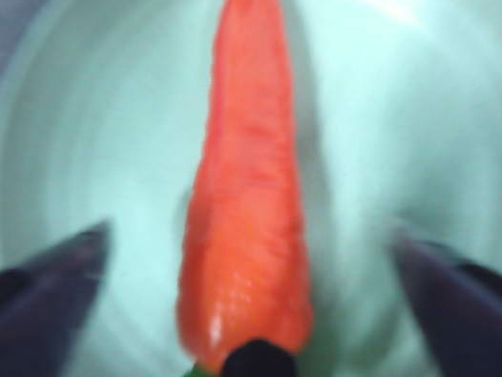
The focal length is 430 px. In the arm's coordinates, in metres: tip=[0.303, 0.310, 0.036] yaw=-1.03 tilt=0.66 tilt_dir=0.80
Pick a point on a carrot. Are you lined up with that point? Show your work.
Carrot: at (244, 196)
Going straight down, the gripper lands at: (251, 229)
Error right in the image: about 0.000 m
Error up in the image: about 0.008 m
Image right, in the arm's axes = (cos(yaw), sin(yaw)) = (cos(-1.03), sin(-1.03)) = (0.515, -0.857)
Image up, in the arm's axes = (-sin(yaw), cos(yaw)) = (0.857, 0.515)
Move = error right * image right + error up * image up = 0.000 * (0.515, -0.857) + 0.008 * (0.857, 0.515) = (0.007, 0.004) m
Goal = tip + move = (0.303, 0.310) + (0.007, 0.004) = (0.310, 0.314) m
Distance to move = sqrt(0.007^2 + 0.004^2) = 0.008 m
Lined up (within 0.02 m)? 0.008 < 0.02, so yes
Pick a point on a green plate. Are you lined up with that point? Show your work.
Green plate: at (416, 110)
Going straight down, the gripper lands at: (251, 229)
Error right in the image: about 0.055 m
Error up in the image: about 0.041 m
Image right, in the arm's axes = (cos(yaw), sin(yaw)) = (cos(-1.03), sin(-1.03)) = (0.515, -0.857)
Image up, in the arm's axes = (-sin(yaw), cos(yaw)) = (0.857, 0.515)
Move = error right * image right + error up * image up = 0.055 * (0.515, -0.857) + 0.041 * (0.857, 0.515) = (0.063, -0.026) m
Goal = tip + move = (0.303, 0.310) + (0.063, -0.026) = (0.366, 0.284) m
Distance to move = sqrt(0.063^2 + (-0.026)^2) = 0.068 m
Lined up (within 0.02 m)? 0.068 >= 0.02, so no
